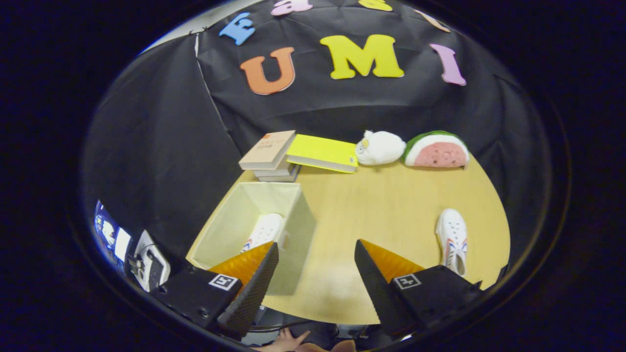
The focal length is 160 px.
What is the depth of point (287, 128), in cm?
83.9
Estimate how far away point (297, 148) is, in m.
0.572
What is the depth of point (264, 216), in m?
0.452
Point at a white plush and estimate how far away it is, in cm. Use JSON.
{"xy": [381, 147], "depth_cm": 51.9}
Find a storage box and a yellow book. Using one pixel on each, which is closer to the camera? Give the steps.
Storage box: at (257, 198), depth ≈ 41.6 cm
Yellow book: at (316, 152), depth ≈ 56.8 cm
Comparison: 41.6 < 56.8
Answer: storage box
